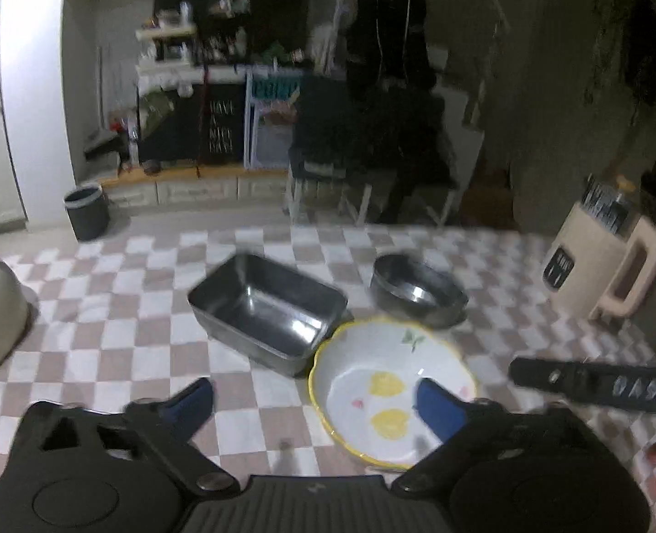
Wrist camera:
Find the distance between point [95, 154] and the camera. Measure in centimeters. 168.8 cm, roughly.
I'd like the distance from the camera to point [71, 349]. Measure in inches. Roughly 10.7 in.
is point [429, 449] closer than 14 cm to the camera No.
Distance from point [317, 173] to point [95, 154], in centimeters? Around 141.6 cm, point to point.
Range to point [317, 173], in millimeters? Roughly 1543 mm from the viewpoint.
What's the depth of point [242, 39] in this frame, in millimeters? About 1566 mm.
